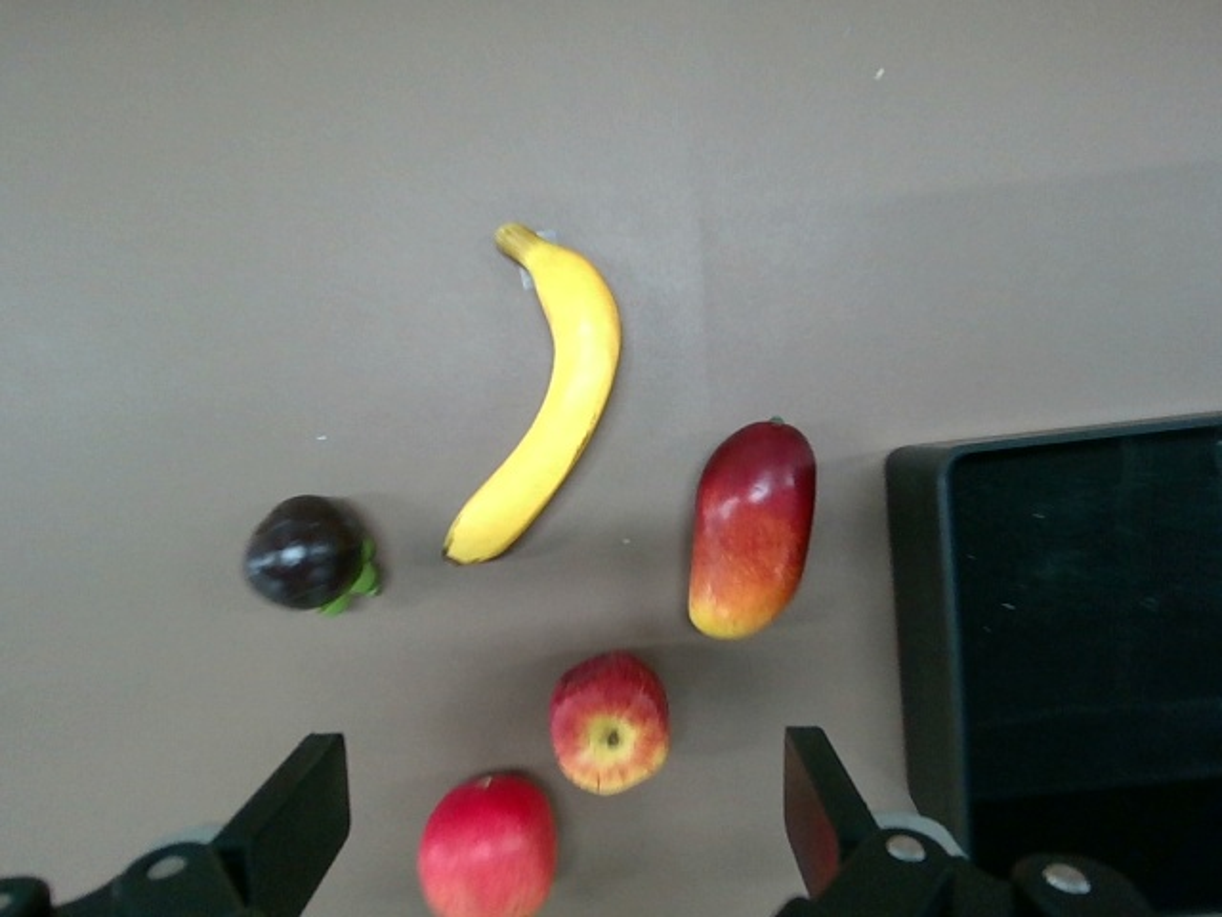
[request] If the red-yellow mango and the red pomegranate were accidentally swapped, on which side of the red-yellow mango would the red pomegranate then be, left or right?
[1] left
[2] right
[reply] 2
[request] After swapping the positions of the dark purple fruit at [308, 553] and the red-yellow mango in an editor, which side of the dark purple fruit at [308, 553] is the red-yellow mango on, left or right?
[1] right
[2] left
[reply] 2
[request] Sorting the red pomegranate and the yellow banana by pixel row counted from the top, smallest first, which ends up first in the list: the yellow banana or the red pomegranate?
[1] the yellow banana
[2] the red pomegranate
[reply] 1
